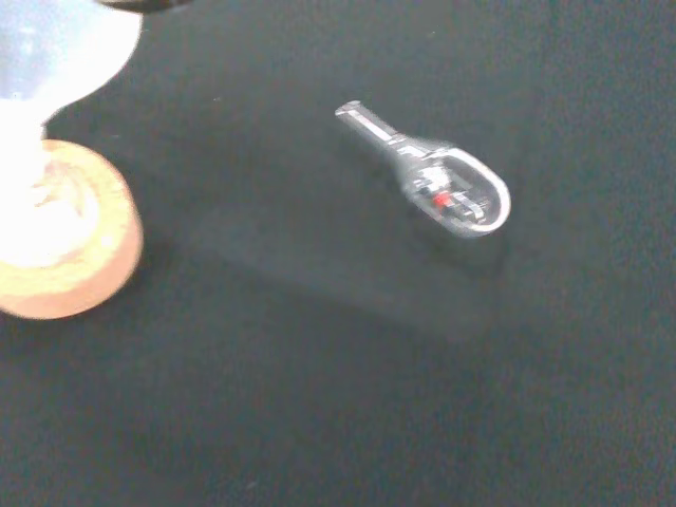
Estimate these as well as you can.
[INFO] depth to pixel <634, 418>: 32.4 cm
[INFO] distance camera to pixel <80, 325>: 30.3 cm
[INFO] farther target (pixel <277, 302>, pixel <476, 37>): pixel <476, 37>
